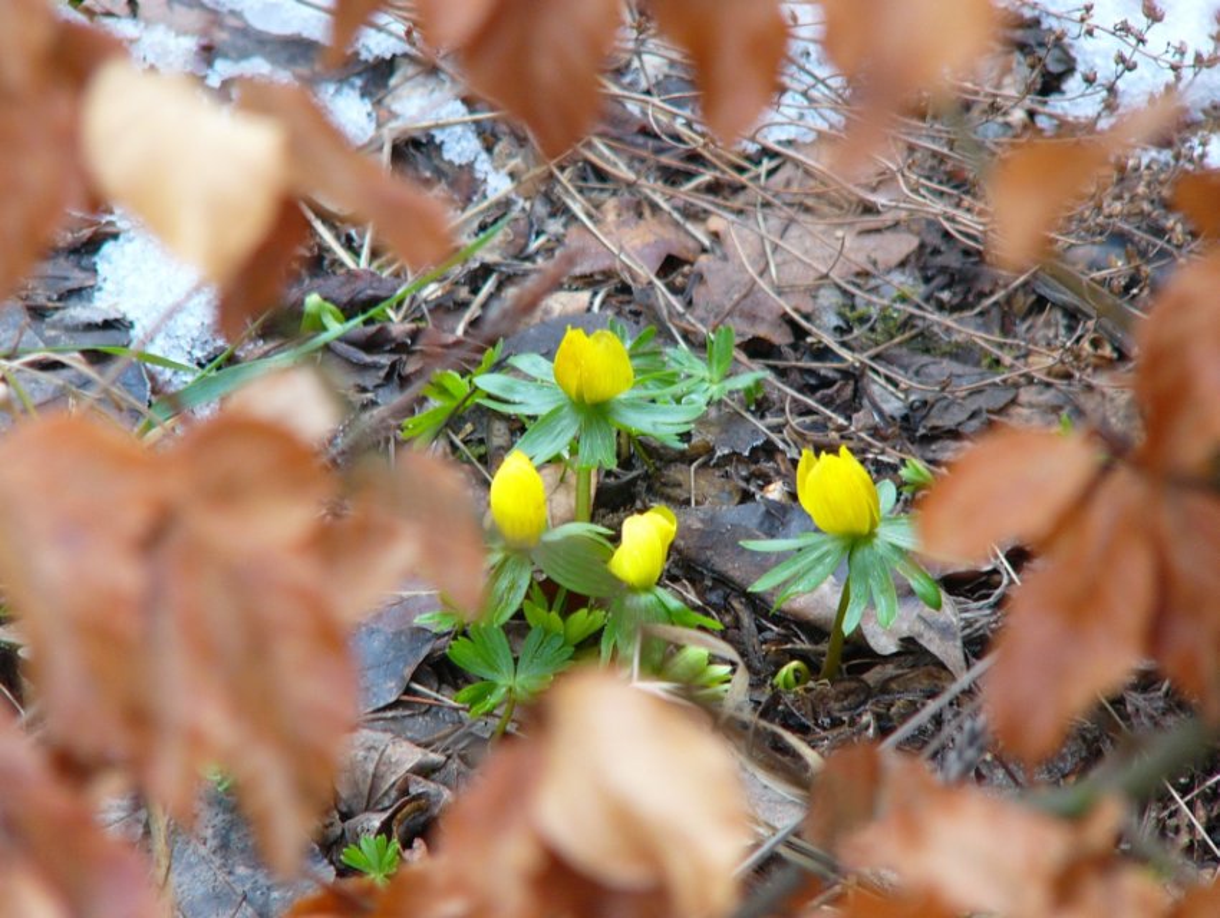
**How much distance separates the camera from the brown dried leaf at <1075, 620>?**
407 mm.

**the depth at the point at <1114, 548>?**
407 mm.

**distance camera the point at <201, 126>**
356 mm.

**How far off is the point at <271, 736> from the brown dried leaf at <1075, 620>?**
170 mm.

**Estimate the camera's range to the point at <185, 223>.**
350 mm.

